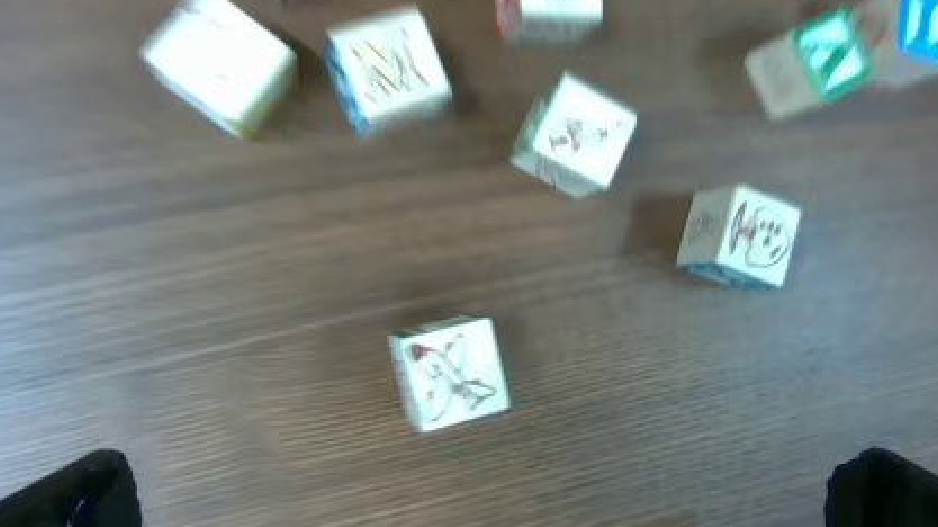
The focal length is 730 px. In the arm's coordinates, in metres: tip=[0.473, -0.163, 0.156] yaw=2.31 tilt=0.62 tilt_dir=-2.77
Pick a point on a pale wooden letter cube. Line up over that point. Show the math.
Pale wooden letter cube: pixel (446, 352)
Where the gripper would land: (377, 380)
Offset right in the image: about 0.018 m
Offset up in the image: about 0.011 m
Image right, in the arm's axes = (cos(yaw), sin(yaw)) = (cos(2.31), sin(2.31)) = (-0.674, 0.739)
Image up, in the arm's axes = (-sin(yaw), cos(yaw)) = (-0.739, -0.674)
Move = offset right * image right + offset up * image up = 0.018 * (-0.674, 0.739) + 0.011 * (-0.739, -0.674) = (-0.020, 0.006) m
Target = tip + move = (0.473, -0.163) + (-0.020, 0.006) = (0.453, -0.157) m
Length of the move = sqrt((-0.020)^2 + 0.006^2) = 0.021 m
Lined up before the move (within 0.02 m)? 0.021 >= 0.02, so no
